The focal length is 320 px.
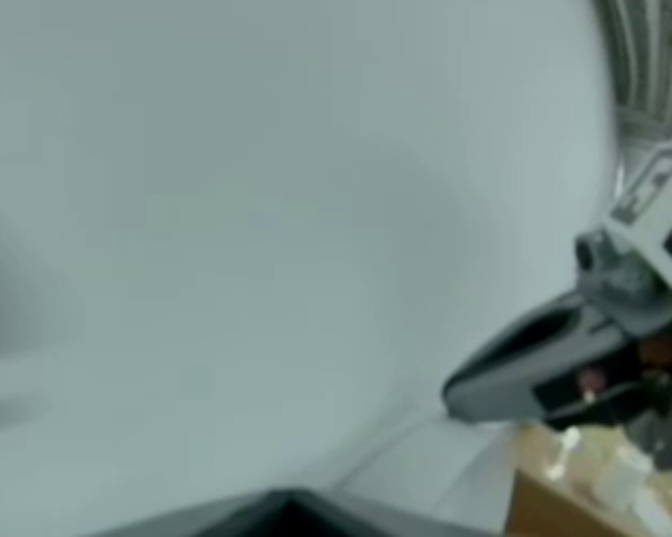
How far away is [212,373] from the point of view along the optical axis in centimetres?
25.1

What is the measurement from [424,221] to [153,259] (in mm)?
336

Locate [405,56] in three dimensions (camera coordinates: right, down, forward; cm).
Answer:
(8.2, -23.9, 34.5)

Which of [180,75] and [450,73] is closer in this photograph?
[180,75]

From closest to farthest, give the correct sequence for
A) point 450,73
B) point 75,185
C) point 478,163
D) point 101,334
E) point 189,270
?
1. point 75,185
2. point 101,334
3. point 189,270
4. point 450,73
5. point 478,163

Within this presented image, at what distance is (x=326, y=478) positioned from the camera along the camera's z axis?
41.0cm

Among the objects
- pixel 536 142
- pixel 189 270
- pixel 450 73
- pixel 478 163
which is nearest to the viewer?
pixel 189 270

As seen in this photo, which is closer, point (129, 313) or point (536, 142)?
point (129, 313)

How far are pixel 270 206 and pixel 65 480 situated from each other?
0.931ft

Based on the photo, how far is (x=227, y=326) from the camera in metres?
0.254

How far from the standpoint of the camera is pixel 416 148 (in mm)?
386

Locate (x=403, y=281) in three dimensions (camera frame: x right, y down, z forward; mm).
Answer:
(88, 16, 424)

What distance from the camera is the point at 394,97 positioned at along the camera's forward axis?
0.343 m

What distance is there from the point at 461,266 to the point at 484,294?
0.151 metres

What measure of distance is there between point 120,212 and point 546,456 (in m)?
0.877

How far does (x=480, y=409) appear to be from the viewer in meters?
0.161

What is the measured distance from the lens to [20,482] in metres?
0.138

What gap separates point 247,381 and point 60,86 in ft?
0.884

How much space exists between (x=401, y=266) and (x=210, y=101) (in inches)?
11.23

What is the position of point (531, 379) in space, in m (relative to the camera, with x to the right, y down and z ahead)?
(0.098, 0.051, 0.143)

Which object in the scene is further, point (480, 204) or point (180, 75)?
point (480, 204)

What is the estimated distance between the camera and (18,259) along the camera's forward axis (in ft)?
0.461

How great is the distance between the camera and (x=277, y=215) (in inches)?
10.61
